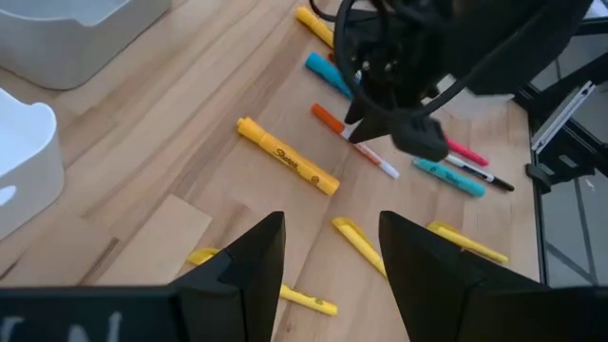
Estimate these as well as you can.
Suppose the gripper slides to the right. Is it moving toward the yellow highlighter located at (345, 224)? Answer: Yes.
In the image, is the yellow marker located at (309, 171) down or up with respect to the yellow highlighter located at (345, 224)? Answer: up
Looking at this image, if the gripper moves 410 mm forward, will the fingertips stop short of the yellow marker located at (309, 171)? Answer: No.
